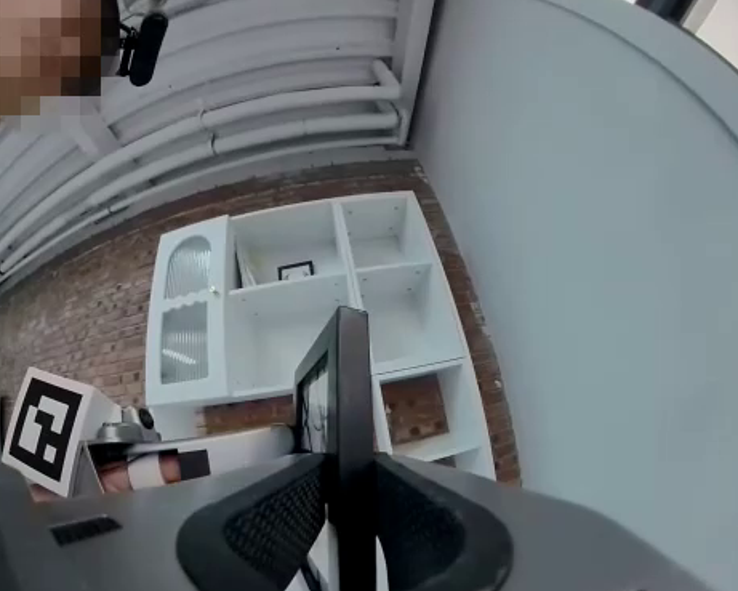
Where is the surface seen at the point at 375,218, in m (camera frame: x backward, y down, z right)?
(-0.971, -0.309, 0.027)

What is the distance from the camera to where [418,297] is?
3.094 ft

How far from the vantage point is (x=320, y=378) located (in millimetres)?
118

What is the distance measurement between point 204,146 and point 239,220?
0.660 metres

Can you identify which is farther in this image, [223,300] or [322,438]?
[223,300]

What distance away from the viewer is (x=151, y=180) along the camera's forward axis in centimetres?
109.1

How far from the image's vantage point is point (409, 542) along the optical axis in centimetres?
5.9

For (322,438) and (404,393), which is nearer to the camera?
(322,438)

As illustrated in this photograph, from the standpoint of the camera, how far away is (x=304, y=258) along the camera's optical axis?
101.2 cm

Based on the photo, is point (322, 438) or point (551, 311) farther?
point (551, 311)

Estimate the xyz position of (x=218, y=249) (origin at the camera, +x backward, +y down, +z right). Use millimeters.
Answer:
(-729, -169, -497)

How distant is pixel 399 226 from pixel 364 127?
0.636 metres

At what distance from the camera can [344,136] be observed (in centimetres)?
129.6

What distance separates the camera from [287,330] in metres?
0.886

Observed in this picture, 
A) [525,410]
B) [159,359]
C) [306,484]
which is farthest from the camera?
[525,410]

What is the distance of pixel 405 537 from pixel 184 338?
784mm

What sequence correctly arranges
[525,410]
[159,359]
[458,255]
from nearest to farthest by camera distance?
[159,359] → [525,410] → [458,255]

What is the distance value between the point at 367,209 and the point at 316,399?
0.887 m

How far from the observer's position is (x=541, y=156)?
628mm

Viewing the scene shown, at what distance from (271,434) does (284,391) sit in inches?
21.04

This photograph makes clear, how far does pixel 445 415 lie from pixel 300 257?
2.924 feet

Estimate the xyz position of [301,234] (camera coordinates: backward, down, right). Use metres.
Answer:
(-0.960, -0.251, -0.268)

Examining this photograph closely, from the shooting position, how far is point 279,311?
864 mm
